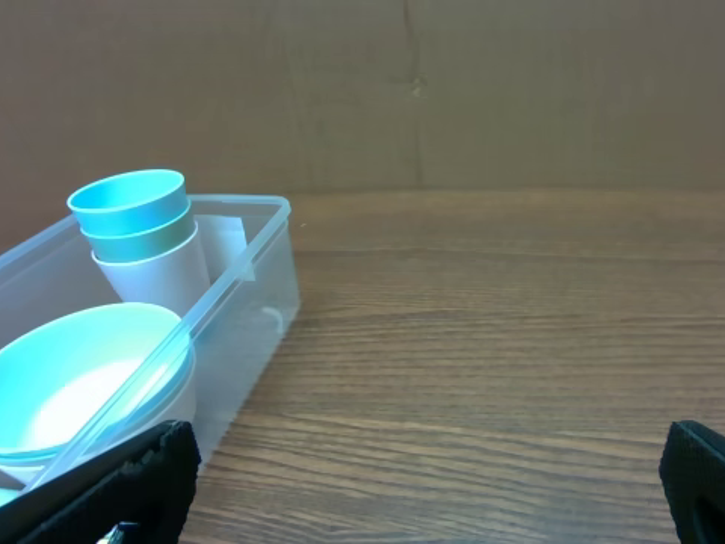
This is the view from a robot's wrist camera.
Question: Say whether the container @ (43, 281) is left of the gripper. (Y/N)
Answer: Y.

Question: fingertips to the container @ (43, 281), forward component along the approach axis only (inches)?
Answer: 10.0

Question: right of the claw: the teal cup @ (130, 248)? (Y/N)
Answer: N.

Question: What is the forward (approach-axis) distance from the jaw tips to the teal cup @ (130, 248) (inches)?
Answer: 9.7

